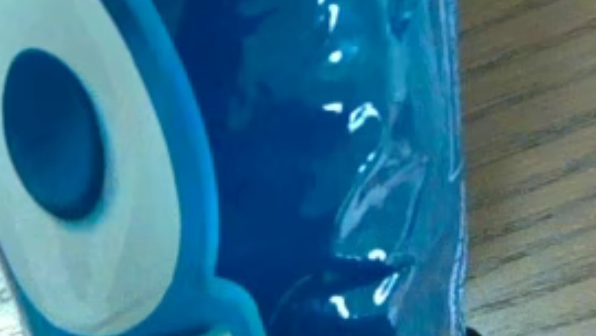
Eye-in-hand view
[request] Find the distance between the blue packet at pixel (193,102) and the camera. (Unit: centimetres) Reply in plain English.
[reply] It's 5.7cm away.
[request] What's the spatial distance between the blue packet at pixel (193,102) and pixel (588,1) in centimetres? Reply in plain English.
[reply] Looks like 5.5cm.
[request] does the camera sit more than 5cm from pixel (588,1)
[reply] yes
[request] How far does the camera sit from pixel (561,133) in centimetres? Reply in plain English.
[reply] 9.3cm, roughly.
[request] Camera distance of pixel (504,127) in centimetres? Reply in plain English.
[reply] I'd say 9.2cm.
